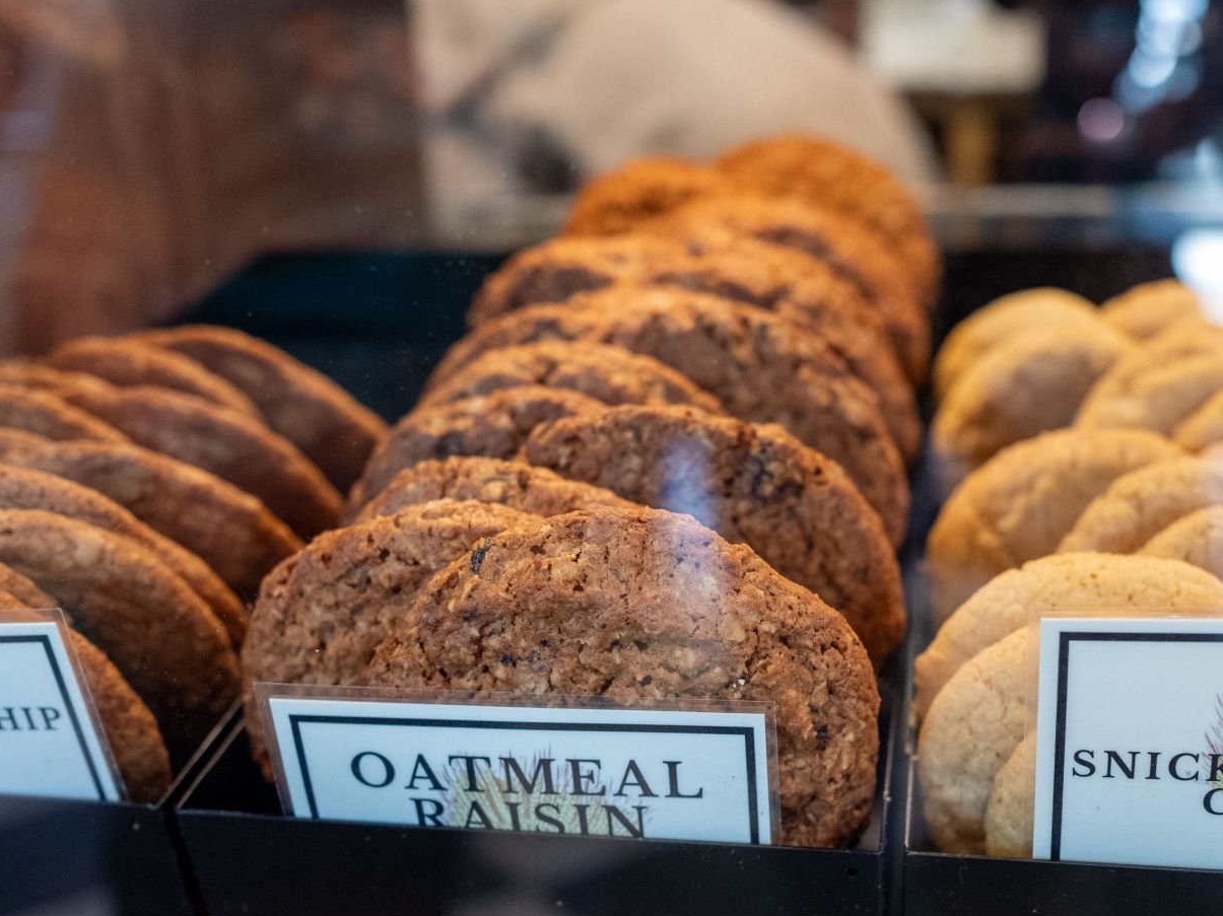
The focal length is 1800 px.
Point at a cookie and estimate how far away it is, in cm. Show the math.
Pixel: (656, 642)
Edge pixels: (437, 576), (874, 712)
Size in the image = sqrt((874 - 437)^2 + (712 - 576)^2) = 458 px
Actual size: about 8.6 cm
Distance = focal length * actual size / size in the image = 1800 * 8.6 / 458 = 33.8 cm
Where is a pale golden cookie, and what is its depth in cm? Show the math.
Pixel: (1063, 597)
Edge pixels: (919, 655), (1215, 578)
Size in the image = sqrt((1215 - 919)^2 + (655 - 578)^2) = 306 px
Actual size: about 6.3 cm
Distance = focal length * actual size / size in the image = 1800 * 6.3 / 306 = 37.1 cm
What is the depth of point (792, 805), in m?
0.35
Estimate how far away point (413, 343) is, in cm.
46.1
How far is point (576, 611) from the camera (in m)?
0.34
